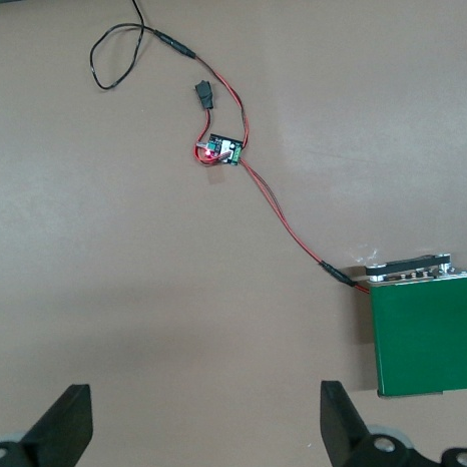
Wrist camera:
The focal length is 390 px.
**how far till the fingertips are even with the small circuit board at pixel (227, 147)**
Looks like 0.41 metres.

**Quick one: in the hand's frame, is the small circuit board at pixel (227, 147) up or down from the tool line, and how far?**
Shift 0.17 metres up.

